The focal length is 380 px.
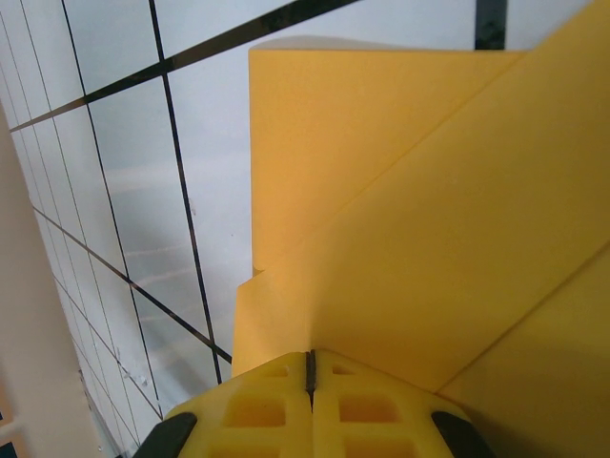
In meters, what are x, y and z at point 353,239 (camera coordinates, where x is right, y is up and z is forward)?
(0.009, -0.001, 0.073)

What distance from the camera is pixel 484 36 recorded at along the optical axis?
4.8 centimetres

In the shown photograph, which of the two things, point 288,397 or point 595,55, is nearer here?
point 595,55

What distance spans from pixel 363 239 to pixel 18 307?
0.66m

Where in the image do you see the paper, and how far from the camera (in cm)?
(400, 219), 6.4 cm

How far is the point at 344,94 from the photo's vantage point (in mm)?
66

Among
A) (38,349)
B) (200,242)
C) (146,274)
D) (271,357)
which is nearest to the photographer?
(271,357)

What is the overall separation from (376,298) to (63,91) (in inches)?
9.24

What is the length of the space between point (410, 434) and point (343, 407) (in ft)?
0.05

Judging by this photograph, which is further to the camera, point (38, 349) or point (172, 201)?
point (38, 349)

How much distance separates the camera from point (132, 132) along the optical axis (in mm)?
151

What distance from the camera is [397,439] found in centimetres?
5.7

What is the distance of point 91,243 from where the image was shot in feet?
0.89

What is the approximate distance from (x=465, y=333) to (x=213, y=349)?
0.360 ft

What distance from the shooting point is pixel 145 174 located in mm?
152

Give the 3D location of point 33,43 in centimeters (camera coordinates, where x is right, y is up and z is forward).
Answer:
(-17.9, 12.5, 24.6)

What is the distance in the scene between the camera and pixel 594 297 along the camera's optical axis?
46 millimetres

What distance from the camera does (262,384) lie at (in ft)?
0.24
